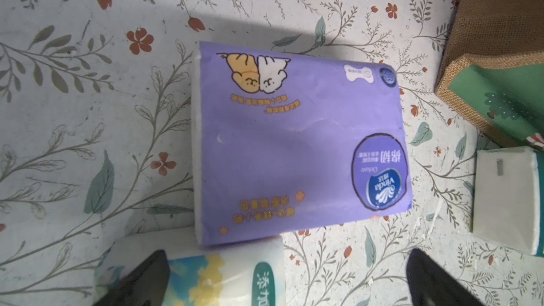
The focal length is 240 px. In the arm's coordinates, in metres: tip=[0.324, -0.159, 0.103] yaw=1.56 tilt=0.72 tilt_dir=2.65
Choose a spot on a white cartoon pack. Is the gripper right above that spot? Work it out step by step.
White cartoon pack: at (218, 293)
Where the gripper would land: (263, 239)
Offset right in the image ≈ -0.023 m
Offset up in the image ≈ -0.019 m
Image right, in the arm's axes = (cos(yaw), sin(yaw)) = (cos(1.56), sin(1.56)) = (0.011, 1.000)
Image up, in the arm's axes = (-sin(yaw), cos(yaw)) = (-1.000, 0.011)
Move = offset right × image right + offset up × image up = -0.023 × (0.011, 1.000) + (-0.019) × (-1.000, 0.011) = (0.019, -0.023) m
Target = tip + move = (0.324, -0.159) + (0.019, -0.023) = (0.343, -0.182) m
Length of the move = √(0.019² + (-0.023)²) = 0.030 m
Lined up (within 0.02 m)? 0.030 ≥ 0.02, so no
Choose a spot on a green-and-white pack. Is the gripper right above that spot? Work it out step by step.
Green-and-white pack: at (537, 204)
Where the gripper would land: (263, 239)
Offset right in the image ≈ 0.255 m
Offset up in the image ≈ 0.002 m
Image right, in the arm's axes = (cos(yaw), sin(yaw)) = (cos(1.56), sin(1.56)) = (0.011, 1.000)
Image up, in the arm's axes = (-sin(yaw), cos(yaw)) = (-1.000, 0.011)
Move = offset right × image right + offset up × image up = 0.255 × (0.011, 1.000) + 0.002 × (-1.000, 0.011) = (0.001, 0.255) m
Target = tip + move = (0.324, -0.159) + (0.001, 0.255) = (0.325, 0.096) m
Length of the move = √(0.001² + 0.255²) = 0.255 m
Lined up (within 0.02 m)? 0.255 ≥ 0.02, so no
